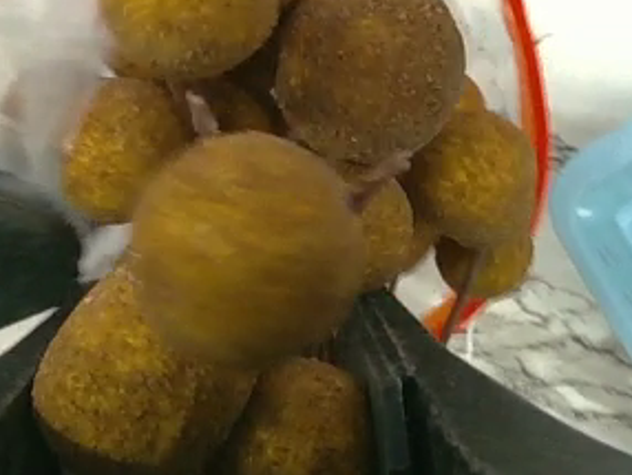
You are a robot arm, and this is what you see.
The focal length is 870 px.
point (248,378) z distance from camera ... 97 millimetres
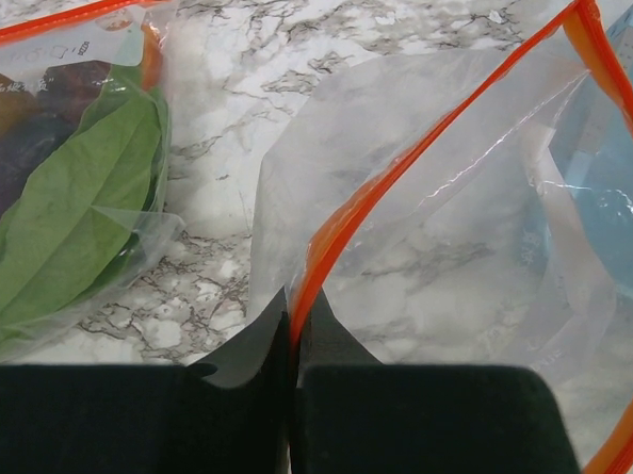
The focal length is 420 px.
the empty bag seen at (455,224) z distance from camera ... 314 millimetres
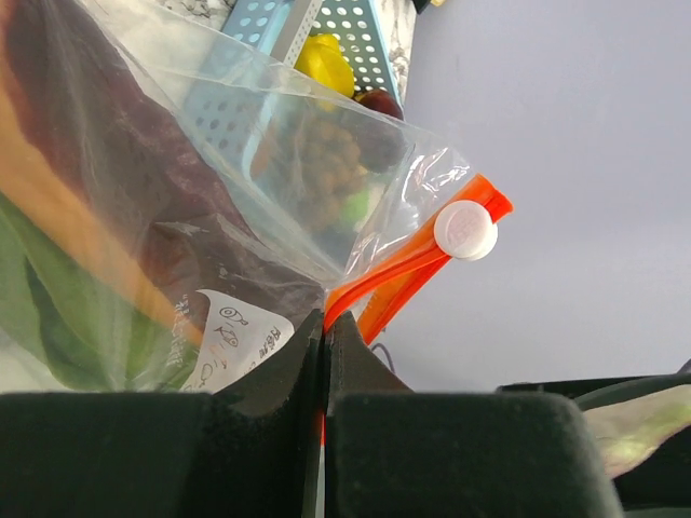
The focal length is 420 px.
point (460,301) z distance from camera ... 884 millimetres
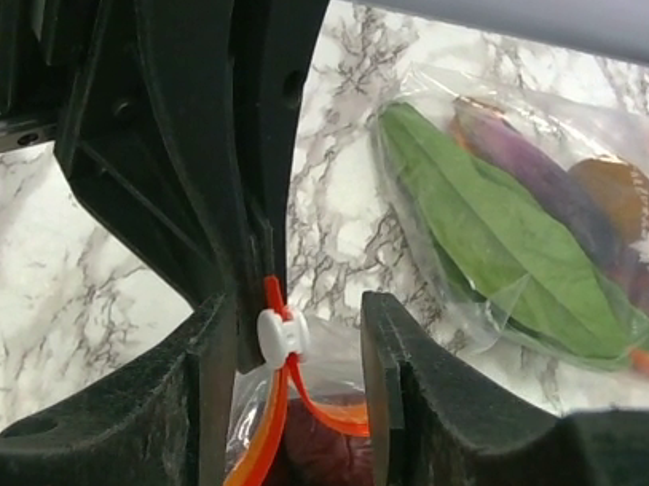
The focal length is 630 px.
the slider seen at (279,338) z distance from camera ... 166 millimetres
